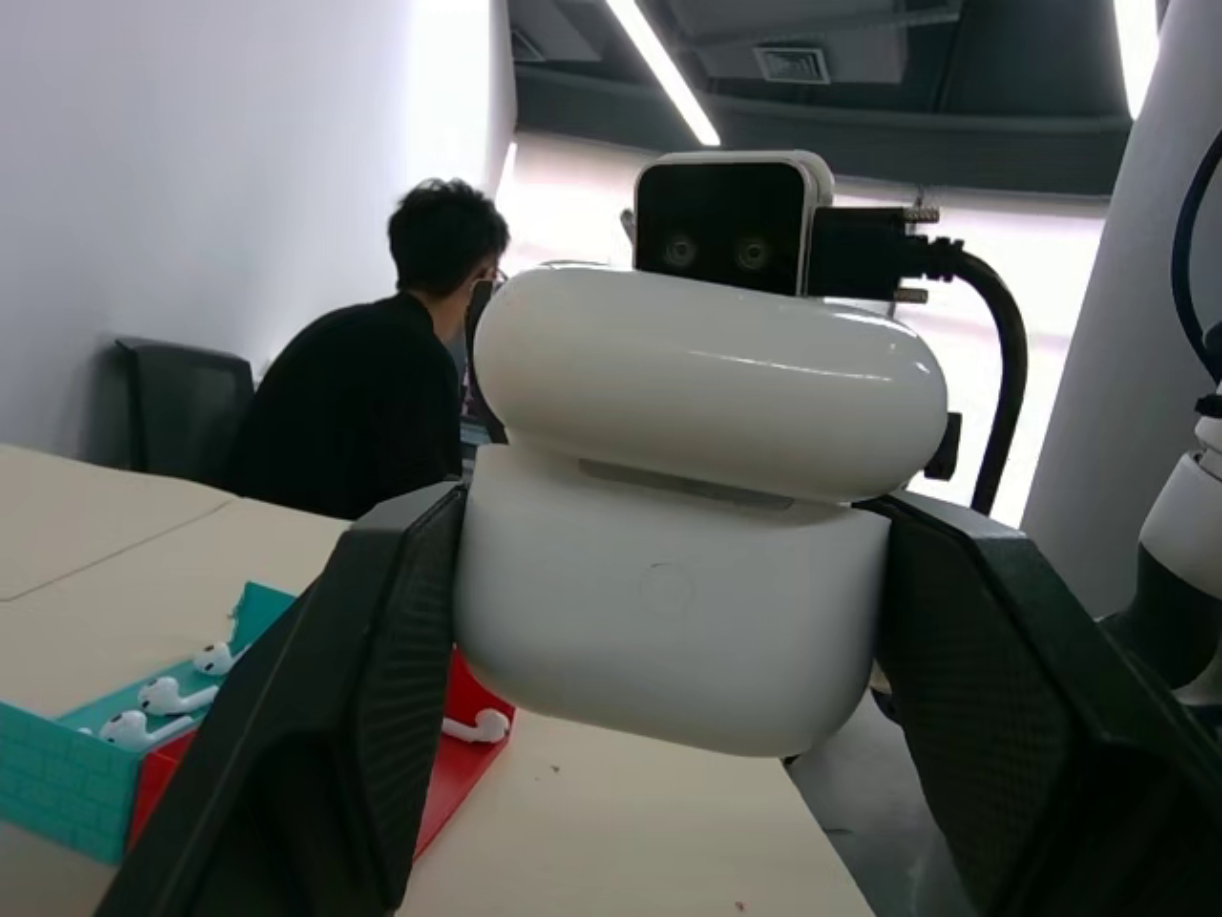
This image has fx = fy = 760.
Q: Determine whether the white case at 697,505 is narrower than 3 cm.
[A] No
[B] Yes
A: [A] No
